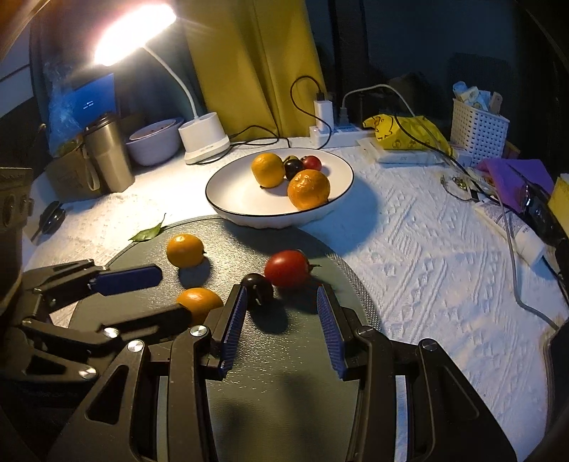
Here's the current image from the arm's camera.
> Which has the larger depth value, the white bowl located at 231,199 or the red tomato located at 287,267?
That's the white bowl.
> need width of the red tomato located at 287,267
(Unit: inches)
Close to 1.3 inches.
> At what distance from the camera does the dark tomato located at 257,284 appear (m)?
That's 0.150 metres.
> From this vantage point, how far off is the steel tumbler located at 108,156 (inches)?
Somewhere near 12.2 inches.
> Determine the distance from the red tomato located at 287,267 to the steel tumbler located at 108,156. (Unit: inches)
Straight line: 16.2 inches.
